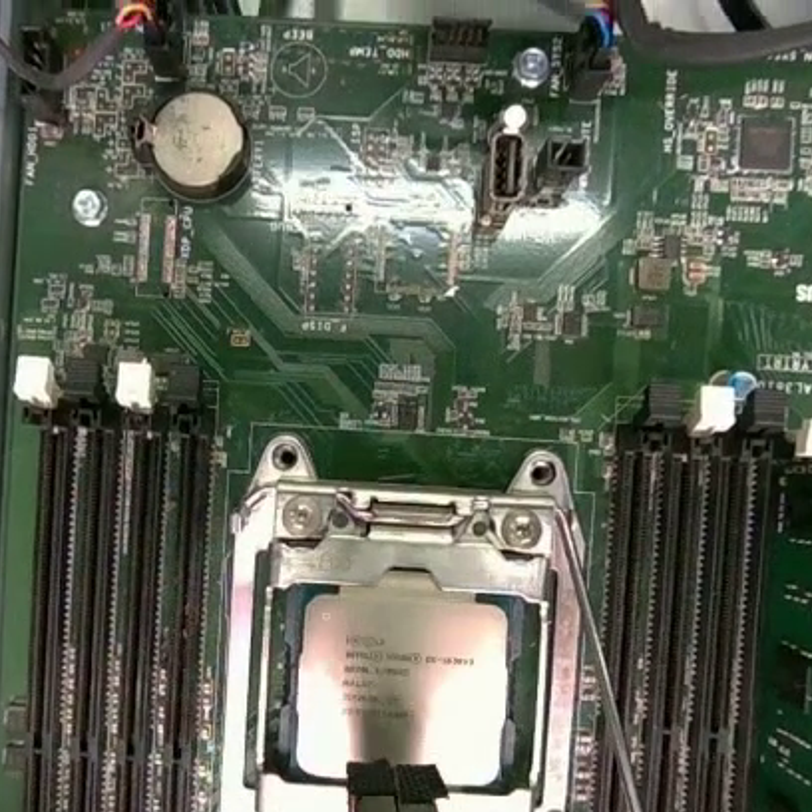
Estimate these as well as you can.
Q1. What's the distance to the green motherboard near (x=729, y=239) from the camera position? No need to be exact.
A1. 17cm.

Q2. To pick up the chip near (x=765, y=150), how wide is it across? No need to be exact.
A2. 1cm.

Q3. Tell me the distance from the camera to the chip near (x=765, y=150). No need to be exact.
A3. 17cm.

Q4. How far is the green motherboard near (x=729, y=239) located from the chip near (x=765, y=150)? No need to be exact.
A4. 2cm.

